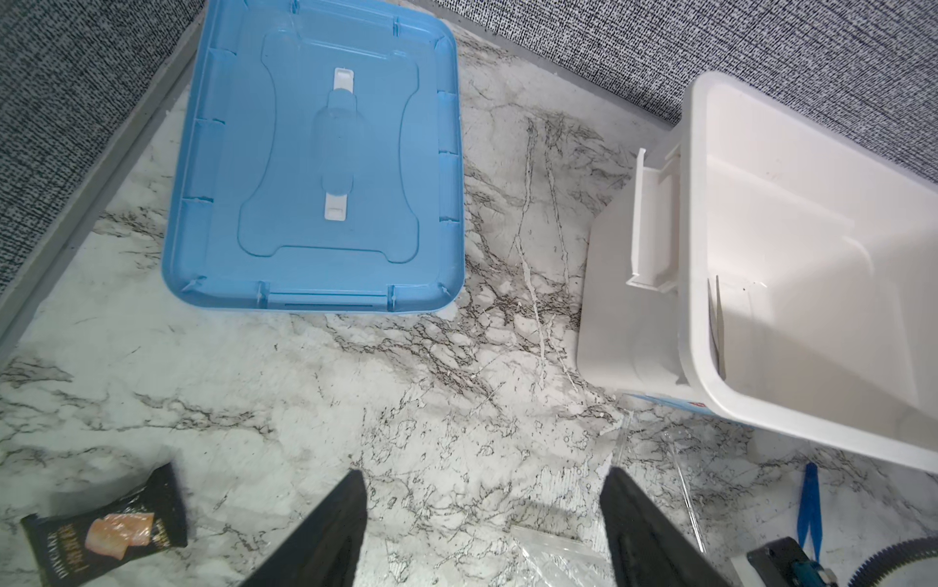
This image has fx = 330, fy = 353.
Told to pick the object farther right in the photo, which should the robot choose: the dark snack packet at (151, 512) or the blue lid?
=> the blue lid
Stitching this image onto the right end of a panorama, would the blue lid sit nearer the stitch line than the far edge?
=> yes
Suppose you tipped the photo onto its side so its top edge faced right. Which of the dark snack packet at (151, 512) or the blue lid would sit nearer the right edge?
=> the blue lid
